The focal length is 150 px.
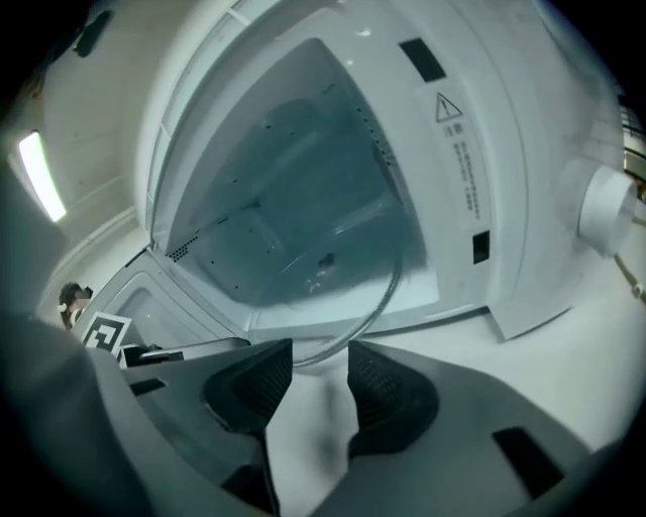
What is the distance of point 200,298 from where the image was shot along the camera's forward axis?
19.7 centimetres

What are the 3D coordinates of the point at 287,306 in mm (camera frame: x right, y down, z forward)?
(-54, 63, 219)

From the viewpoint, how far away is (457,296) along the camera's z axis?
92 millimetres

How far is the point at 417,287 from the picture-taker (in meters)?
0.119

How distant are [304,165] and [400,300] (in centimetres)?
30.2

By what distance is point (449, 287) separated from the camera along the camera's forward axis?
0.297 feet

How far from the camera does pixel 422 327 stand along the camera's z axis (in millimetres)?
135

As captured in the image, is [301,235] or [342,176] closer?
[342,176]

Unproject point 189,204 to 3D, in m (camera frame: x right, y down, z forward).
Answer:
(-0.148, -0.066, 0.130)

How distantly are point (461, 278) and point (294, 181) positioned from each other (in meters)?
0.336

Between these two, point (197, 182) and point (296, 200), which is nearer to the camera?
point (197, 182)

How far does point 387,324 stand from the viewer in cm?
13.2

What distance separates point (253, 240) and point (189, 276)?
181mm

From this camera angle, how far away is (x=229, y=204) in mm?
256

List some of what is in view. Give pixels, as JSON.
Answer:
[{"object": "round knob", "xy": [607, 216]}, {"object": "warning label", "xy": [459, 150]}]

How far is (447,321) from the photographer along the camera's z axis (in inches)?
4.78

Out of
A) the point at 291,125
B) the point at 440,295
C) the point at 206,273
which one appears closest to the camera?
the point at 440,295

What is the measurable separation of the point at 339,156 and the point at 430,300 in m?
0.283
